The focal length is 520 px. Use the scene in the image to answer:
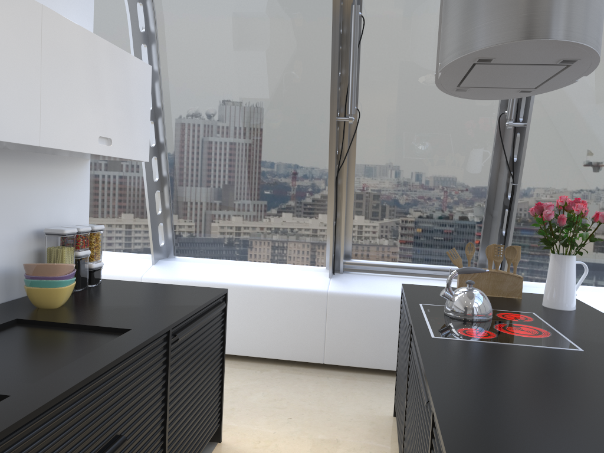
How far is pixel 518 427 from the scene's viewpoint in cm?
128

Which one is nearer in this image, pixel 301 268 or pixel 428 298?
pixel 428 298

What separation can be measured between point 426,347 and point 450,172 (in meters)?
2.49

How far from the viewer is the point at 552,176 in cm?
403

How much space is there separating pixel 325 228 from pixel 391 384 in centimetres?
137

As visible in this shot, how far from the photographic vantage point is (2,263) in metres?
2.26

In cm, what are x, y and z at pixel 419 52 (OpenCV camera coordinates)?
(87, -129, 388)

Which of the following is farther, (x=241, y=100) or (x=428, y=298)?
(x=241, y=100)

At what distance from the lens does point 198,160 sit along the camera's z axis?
14.6 feet

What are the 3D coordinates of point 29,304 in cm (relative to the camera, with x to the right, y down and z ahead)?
(-118, 34, 227)

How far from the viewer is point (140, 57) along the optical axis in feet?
13.2

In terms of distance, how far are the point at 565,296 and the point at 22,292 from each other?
8.75 ft

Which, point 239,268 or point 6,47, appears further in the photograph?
point 239,268

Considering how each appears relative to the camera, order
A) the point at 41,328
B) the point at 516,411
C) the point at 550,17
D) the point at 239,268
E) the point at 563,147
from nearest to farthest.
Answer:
the point at 516,411
the point at 550,17
the point at 41,328
the point at 563,147
the point at 239,268

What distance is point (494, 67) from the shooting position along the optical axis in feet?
6.90

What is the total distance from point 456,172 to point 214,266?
2141mm

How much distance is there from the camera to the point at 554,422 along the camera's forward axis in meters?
1.32

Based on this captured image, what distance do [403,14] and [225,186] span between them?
1955 mm

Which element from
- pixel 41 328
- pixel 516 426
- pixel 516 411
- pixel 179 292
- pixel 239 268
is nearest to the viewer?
pixel 516 426

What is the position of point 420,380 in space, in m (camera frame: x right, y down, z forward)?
(0.41, 0.54, 1.83)

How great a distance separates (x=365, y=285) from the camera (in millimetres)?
4166

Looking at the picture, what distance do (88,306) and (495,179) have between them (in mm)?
3120

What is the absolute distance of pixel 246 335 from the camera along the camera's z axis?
13.8 ft
